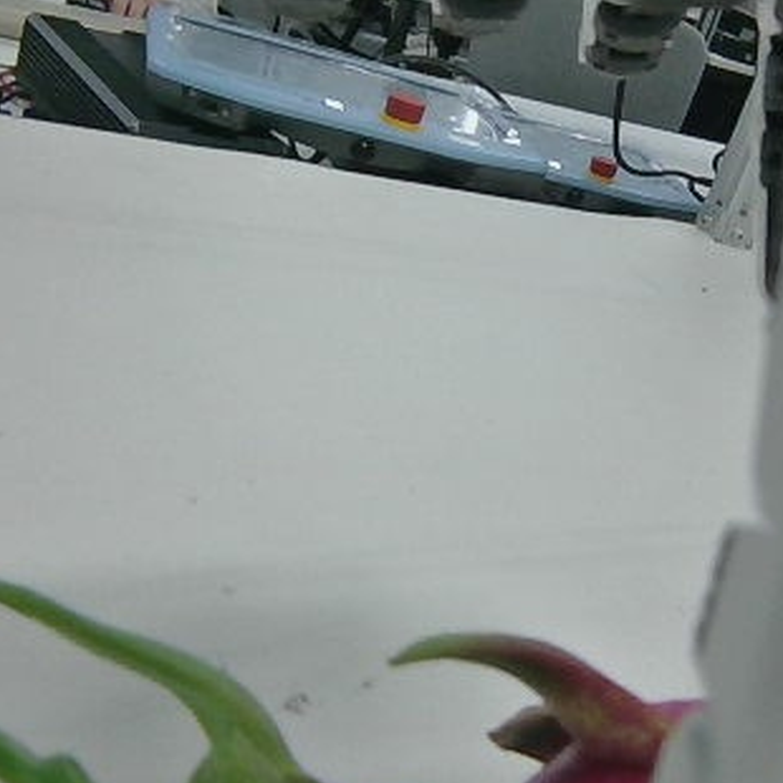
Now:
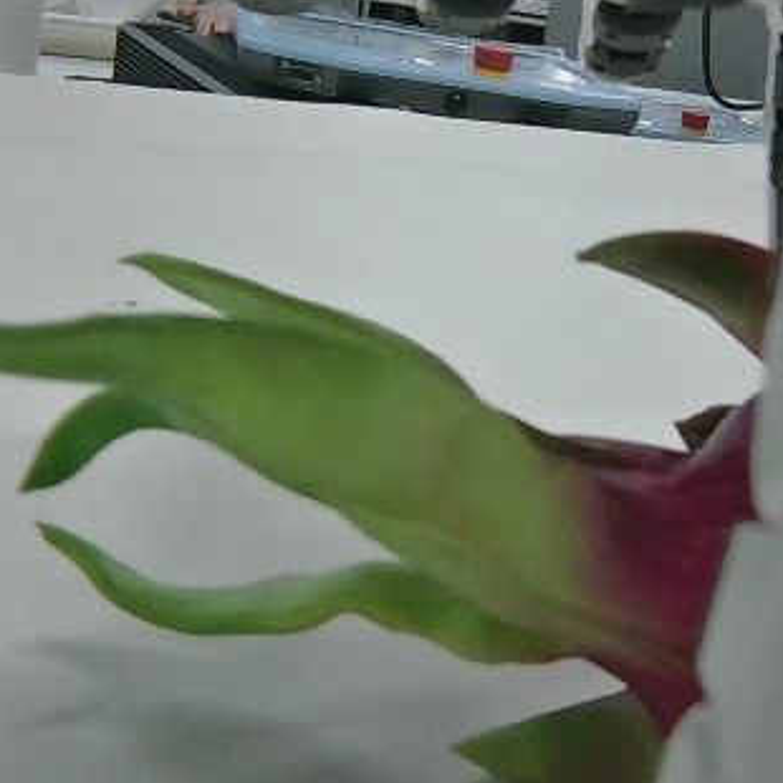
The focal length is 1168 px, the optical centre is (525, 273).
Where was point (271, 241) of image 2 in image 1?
[144, 346]
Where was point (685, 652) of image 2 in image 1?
out of view
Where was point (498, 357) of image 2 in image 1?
[355, 510]
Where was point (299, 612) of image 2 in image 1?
out of view
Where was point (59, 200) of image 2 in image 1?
out of view
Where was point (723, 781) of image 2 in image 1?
on the gripper
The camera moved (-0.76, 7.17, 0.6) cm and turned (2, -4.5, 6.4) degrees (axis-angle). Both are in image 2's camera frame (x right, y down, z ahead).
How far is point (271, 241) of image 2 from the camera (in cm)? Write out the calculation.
Same point in image 1: (144, 346)
Lens distortion: small
Without the rotation = (144, 346) rotated by (-2, 4.5, -6.4) degrees = (254, 421)
Disparity in y = 421 - 241 = 180 px
Pixels from centre = 421 - 273 = 148 px
Depth = (focal length * move down - pixels from centre * move ahead) / disparity = (1168 * 7.17 - 148 * 0.6) / 180 = (8374.56 - 88.8) / 180 = 8285.76 / 180 = 46.0 cm
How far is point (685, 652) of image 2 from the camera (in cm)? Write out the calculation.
Same point in image 1: out of view, so can't triangulate
Depth by eye ≈ 16.1 cm
